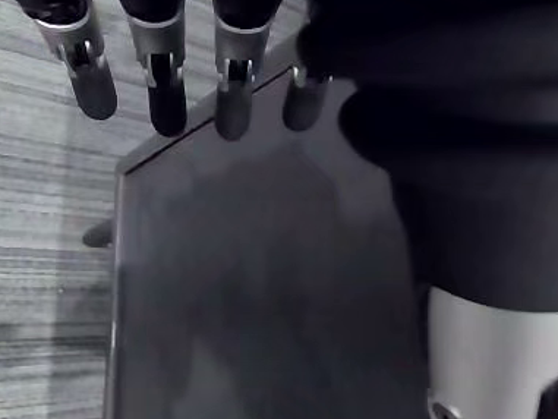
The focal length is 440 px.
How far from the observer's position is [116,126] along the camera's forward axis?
63.0 centimetres

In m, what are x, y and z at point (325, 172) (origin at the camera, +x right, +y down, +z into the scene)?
(0.021, -0.017, 0.200)

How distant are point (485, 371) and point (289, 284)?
14.1 centimetres

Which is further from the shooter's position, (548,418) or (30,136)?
(30,136)

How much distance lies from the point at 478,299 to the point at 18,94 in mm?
636

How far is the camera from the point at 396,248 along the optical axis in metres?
0.167

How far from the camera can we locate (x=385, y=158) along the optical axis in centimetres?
6.3

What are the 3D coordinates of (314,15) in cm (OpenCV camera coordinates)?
(0.5, -2.6, 6.0)

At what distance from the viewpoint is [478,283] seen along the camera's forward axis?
67mm

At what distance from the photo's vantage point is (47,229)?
22.30 inches

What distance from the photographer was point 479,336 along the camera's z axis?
0.237 ft

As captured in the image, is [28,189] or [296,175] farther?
[28,189]

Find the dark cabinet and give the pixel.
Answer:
(255, 339)

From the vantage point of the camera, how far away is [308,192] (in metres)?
0.207

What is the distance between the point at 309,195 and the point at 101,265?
48.6 centimetres

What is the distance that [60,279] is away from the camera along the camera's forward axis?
0.571 metres

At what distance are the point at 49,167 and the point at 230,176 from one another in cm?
42.0

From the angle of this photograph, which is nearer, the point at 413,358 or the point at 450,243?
the point at 450,243
